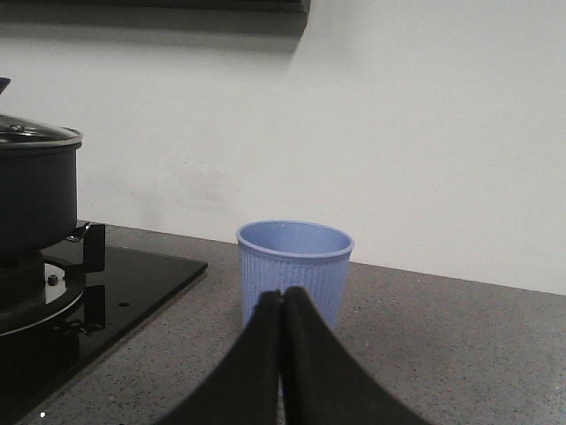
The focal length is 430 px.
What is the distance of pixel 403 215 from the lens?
55.3 centimetres

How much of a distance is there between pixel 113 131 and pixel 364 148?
354mm

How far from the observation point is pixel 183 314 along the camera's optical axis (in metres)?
0.403

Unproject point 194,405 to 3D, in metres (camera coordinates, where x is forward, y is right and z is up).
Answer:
(0.064, -0.014, -0.030)

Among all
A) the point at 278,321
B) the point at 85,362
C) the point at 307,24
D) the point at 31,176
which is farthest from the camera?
the point at 307,24

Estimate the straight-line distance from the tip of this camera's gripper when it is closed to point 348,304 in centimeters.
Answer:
34.9

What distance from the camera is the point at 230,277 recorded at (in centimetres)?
49.4

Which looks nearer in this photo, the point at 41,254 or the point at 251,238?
the point at 251,238

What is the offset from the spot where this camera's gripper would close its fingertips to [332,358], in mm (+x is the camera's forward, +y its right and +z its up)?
(-39, 8, 4)

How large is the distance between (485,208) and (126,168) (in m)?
0.486

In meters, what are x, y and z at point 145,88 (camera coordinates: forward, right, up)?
(0.599, -0.194, 0.158)

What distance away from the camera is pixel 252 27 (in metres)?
0.555

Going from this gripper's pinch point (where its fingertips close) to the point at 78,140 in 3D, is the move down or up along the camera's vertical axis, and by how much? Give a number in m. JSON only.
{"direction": "up", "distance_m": 0.088}

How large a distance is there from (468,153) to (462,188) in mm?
42

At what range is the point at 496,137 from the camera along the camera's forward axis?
511 mm

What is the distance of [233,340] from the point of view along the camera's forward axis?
36.6 cm

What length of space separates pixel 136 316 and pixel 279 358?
327 mm

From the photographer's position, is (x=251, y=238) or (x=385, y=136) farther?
(x=385, y=136)

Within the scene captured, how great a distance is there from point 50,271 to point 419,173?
42.6 cm

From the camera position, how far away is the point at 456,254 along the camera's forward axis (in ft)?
1.796

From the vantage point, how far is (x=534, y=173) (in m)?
0.510

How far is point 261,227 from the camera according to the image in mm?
326

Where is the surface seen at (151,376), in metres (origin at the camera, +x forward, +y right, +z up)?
(0.310, -0.096, -0.123)

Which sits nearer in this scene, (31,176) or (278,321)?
(278,321)

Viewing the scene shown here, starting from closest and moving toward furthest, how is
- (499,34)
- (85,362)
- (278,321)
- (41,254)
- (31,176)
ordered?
(278,321), (85,362), (31,176), (41,254), (499,34)

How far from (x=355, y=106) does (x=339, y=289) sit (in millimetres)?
316

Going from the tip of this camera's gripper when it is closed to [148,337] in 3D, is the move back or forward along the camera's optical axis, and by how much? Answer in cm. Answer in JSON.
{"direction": "forward", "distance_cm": 24.3}
